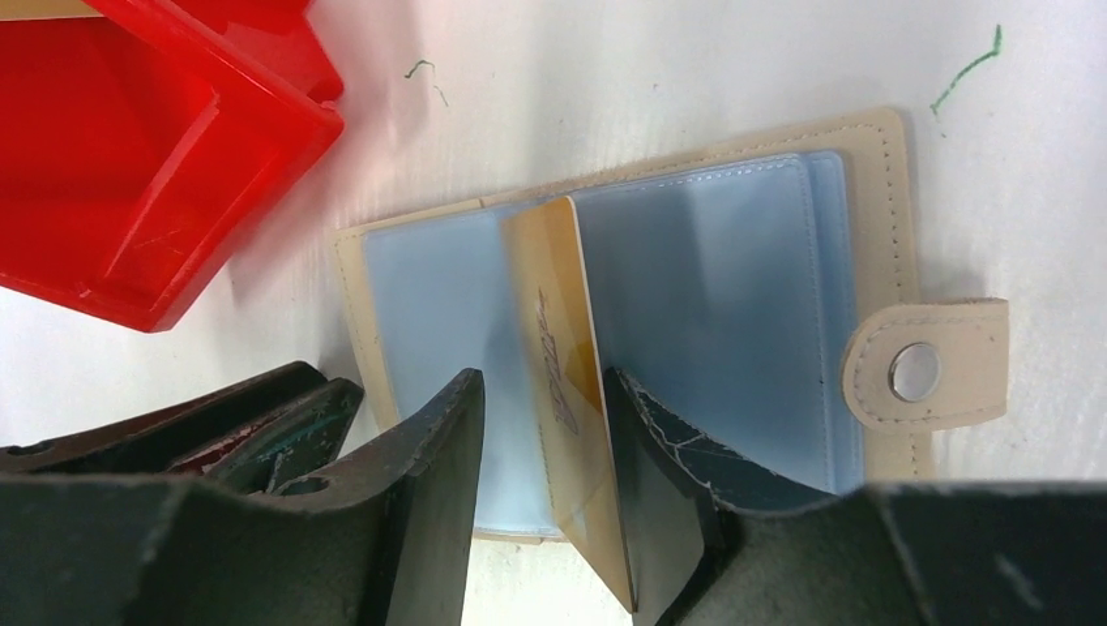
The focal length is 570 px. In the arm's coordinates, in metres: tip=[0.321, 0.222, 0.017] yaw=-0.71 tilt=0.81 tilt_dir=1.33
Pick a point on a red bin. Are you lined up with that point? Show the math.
Red bin: at (171, 118)
Spot straight below the gripper: (548, 376)
Offset right in the image ≈ -0.168 m
Offset up in the image ≈ 0.080 m
Image right, in the arm's axes = (cos(yaw), sin(yaw)) = (cos(-0.71), sin(-0.71)) = (0.758, -0.652)
Image up, in the arm's axes = (-sin(yaw), cos(yaw)) = (0.652, 0.758)
Move = offset right × image right + offset up × image up = -0.168 × (0.758, -0.652) + 0.080 × (0.652, 0.758) = (-0.075, 0.170) m
New position = tip + move = (0.321, 0.222) + (-0.075, 0.170) = (0.246, 0.392) m
Distance to move = √((-0.075)² + 0.170²) = 0.186 m
Lined up (within 0.02 m)? 0.186 ≥ 0.02, so no
